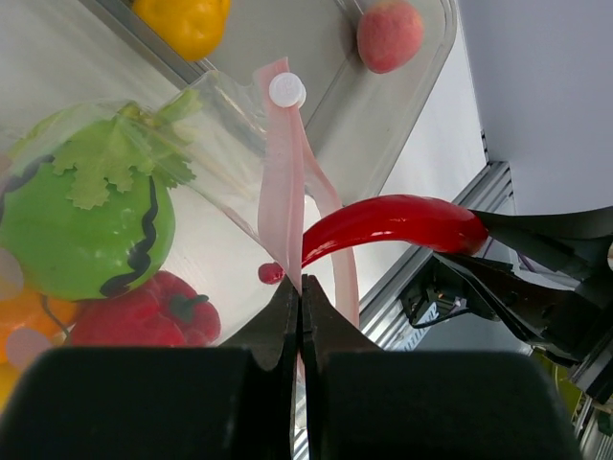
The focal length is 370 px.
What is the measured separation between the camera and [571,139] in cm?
66.6

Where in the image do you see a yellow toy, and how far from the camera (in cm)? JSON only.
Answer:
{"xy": [182, 19], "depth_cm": 27.7}

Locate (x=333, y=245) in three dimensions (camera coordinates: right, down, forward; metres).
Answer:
(0.012, 0.006, 0.175)

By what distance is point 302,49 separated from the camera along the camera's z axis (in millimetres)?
417

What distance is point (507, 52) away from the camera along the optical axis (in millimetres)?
647

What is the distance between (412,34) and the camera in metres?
0.42

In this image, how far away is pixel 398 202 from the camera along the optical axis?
0.648 feet

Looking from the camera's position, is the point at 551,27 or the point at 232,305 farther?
the point at 551,27

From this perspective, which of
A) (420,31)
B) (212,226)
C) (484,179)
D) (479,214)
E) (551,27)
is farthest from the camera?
(484,179)

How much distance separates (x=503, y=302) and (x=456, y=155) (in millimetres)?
508

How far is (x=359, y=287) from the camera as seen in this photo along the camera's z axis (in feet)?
1.77

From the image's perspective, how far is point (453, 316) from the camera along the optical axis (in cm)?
69.2

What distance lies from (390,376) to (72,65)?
0.35m

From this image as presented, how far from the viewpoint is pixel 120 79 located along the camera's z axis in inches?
12.13

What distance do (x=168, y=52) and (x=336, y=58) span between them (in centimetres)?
20.8

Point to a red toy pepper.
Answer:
(144,311)

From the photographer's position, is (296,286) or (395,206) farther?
(395,206)

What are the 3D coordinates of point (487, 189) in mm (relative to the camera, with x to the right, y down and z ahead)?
(355, -88, 737)

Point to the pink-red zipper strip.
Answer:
(283,206)

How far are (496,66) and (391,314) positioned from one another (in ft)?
1.60
